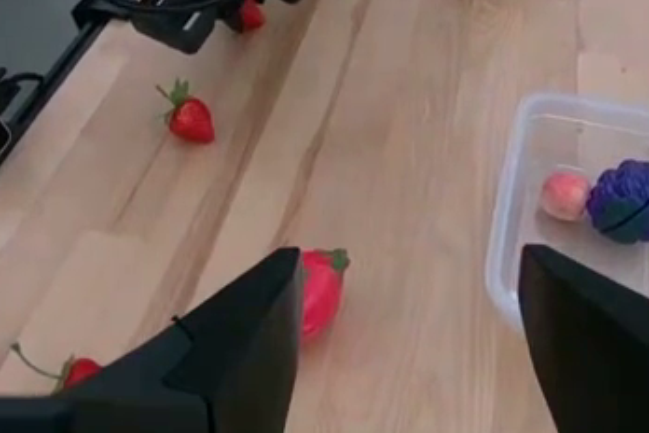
If I push the purple fruit seen at (629, 198) from its right side, will it move toward the centre or away from the centre of the photo? -> toward the centre
Would you disagree or agree that, from the camera's view, the pink fruit seen at (562, 195) is not on the gripper's right? -> disagree
Is the statement 'the pink fruit seen at (562, 195) is to the right of the gripper, as the camera sees it' true or false? -> true
